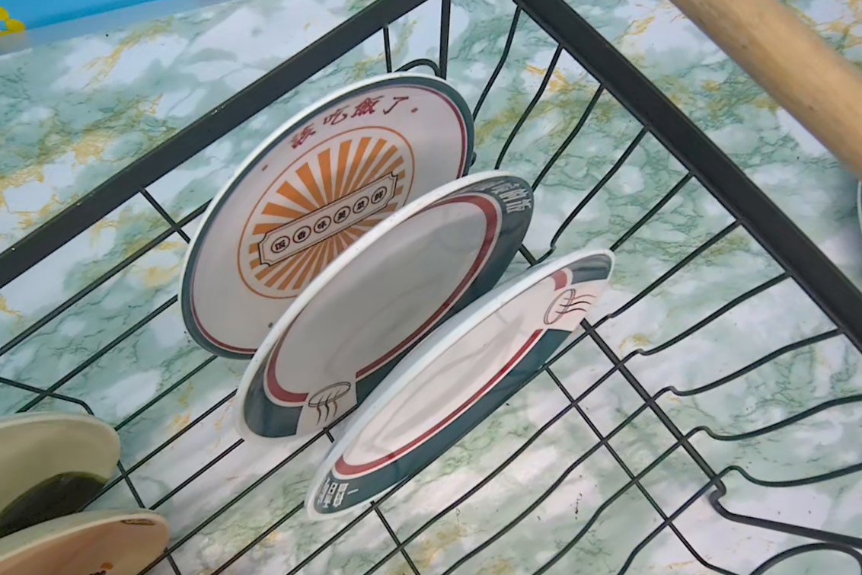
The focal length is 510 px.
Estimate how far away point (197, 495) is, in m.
0.334
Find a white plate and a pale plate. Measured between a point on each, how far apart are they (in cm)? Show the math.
White plate: at (297, 365), depth: about 24.3 cm
Pale plate: at (378, 142), depth: about 25.4 cm
Offset across the image: about 10.9 cm
Depth offset = 25.4 - 24.3 = 1.1 cm
Straight-line distance = sqrt(offset across the image^2 + depth offset^2) = sqrt(10.9^2 + 1.1^2) = 11.0 cm
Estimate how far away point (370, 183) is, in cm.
27.5
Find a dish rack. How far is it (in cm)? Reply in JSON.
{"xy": [525, 501], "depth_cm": 32.0}
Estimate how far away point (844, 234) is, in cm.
35.2
